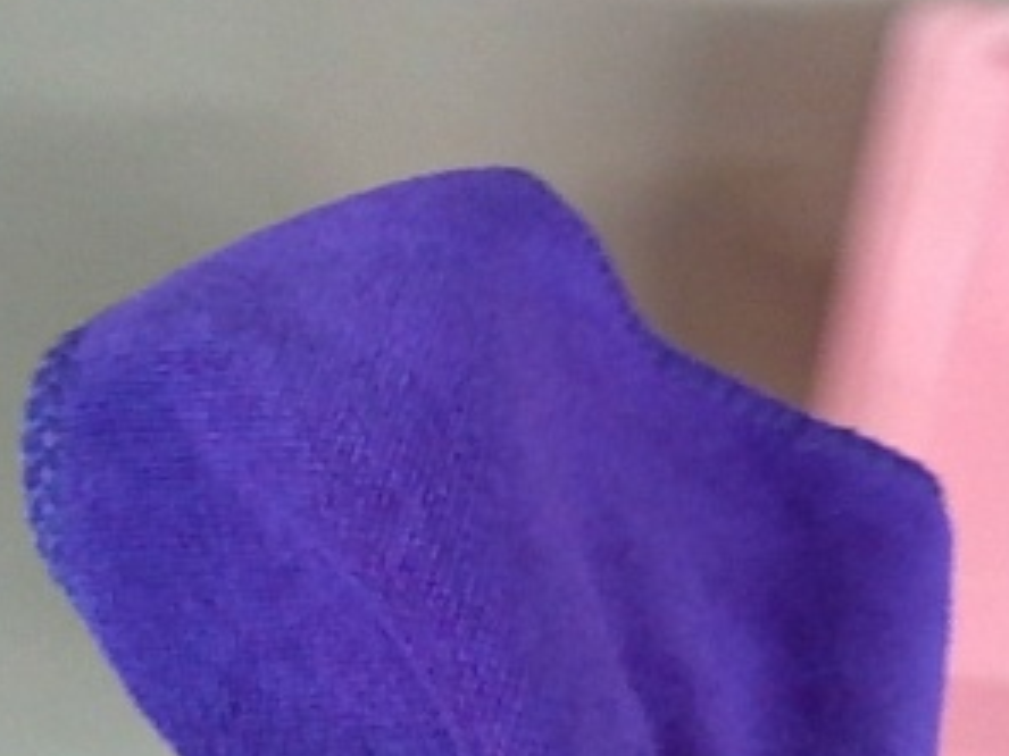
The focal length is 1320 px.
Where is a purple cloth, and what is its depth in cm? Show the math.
Position in the image: (523, 614)
Opposite edges: (103, 645), (941, 634)
Size in pixels = √((941 − 103)² + (645 − 634)²) = 838 px
Actual size ≈ 11.0 cm
Depth = focal length × actual size / size in pixels = 1320 × 11.0 / 838 = 17.3 cm
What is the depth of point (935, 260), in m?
0.349
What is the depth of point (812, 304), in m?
0.355
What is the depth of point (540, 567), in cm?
16.8
